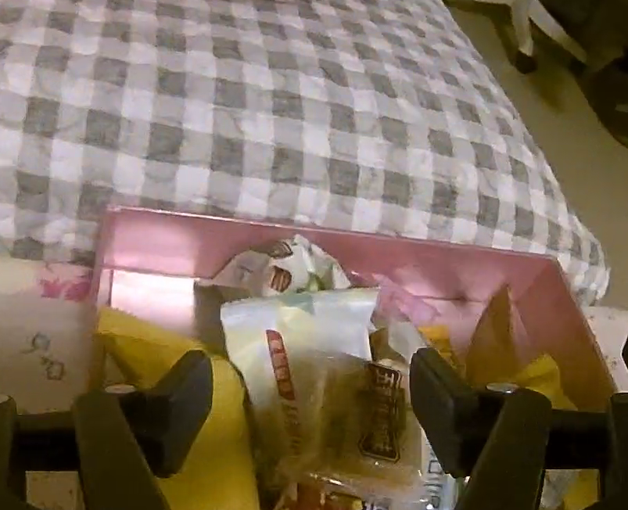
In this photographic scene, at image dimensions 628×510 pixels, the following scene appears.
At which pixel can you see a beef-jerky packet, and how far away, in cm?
(379,429), 17.8 cm

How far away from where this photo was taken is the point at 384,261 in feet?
0.985

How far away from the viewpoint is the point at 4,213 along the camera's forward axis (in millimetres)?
241

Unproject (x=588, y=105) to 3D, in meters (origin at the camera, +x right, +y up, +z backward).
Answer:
(0.790, 0.419, -1.509)

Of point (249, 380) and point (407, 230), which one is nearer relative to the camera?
point (249, 380)

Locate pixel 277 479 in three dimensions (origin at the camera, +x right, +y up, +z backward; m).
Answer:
(-0.012, -0.077, -0.188)

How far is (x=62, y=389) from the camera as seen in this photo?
8.96 inches

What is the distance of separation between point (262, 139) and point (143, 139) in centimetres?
5.8

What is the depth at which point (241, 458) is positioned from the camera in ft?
0.624

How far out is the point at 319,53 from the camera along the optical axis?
324 millimetres

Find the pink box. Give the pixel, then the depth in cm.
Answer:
(564, 299), 31.2 cm

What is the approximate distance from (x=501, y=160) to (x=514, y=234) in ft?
0.150

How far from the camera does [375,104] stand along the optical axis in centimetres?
31.5

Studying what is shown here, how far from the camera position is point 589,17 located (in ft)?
4.768

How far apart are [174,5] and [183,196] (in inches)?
5.08

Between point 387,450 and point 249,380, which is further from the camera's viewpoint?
point 249,380

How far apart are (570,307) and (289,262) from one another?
6.71 inches

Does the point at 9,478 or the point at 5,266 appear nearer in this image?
the point at 9,478

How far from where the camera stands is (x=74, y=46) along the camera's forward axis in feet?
0.850
